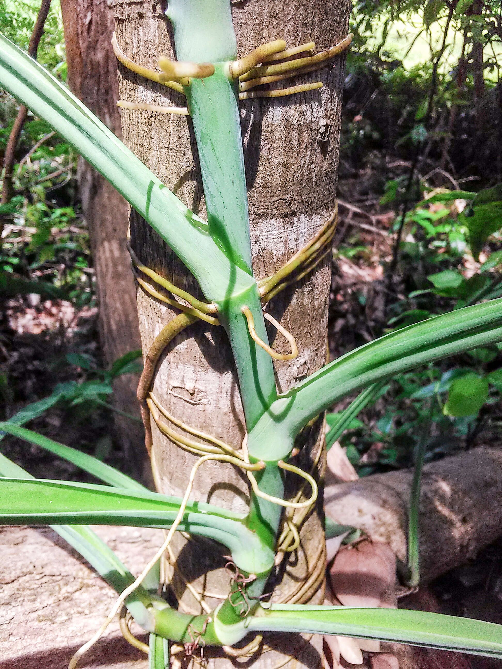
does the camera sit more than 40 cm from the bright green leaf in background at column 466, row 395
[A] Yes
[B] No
A
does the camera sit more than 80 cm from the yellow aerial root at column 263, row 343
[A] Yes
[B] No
B
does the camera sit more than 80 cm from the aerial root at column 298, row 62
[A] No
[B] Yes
A
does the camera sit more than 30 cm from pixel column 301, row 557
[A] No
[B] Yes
B
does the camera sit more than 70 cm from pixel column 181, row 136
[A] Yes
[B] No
B
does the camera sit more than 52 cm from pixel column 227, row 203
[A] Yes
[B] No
B
